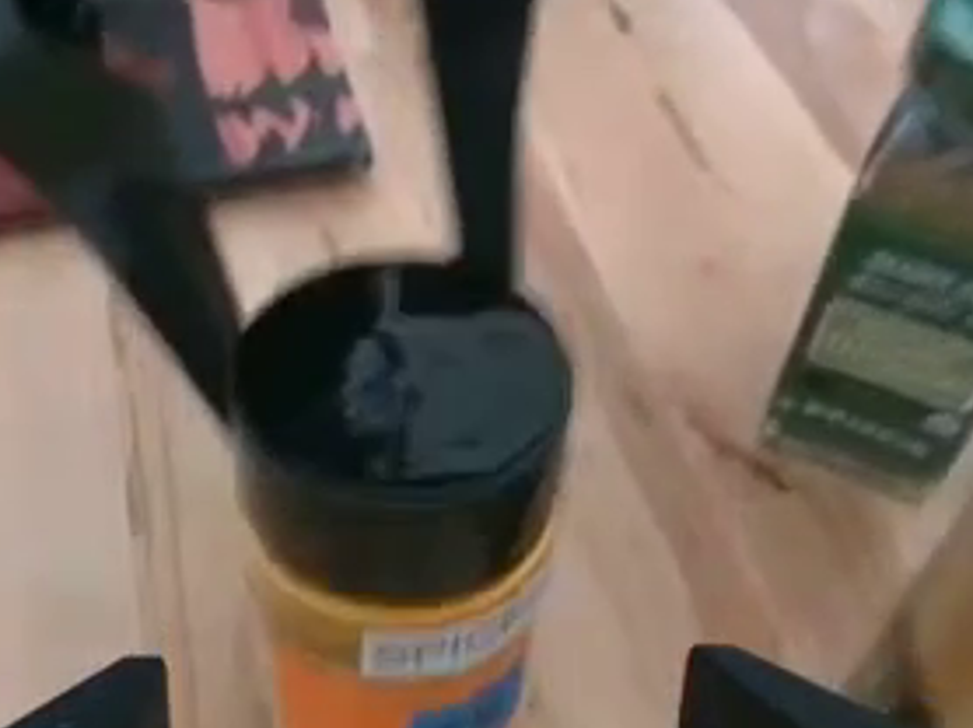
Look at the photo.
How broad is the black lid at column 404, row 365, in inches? 1.6 in
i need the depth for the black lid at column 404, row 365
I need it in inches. 5.9 in
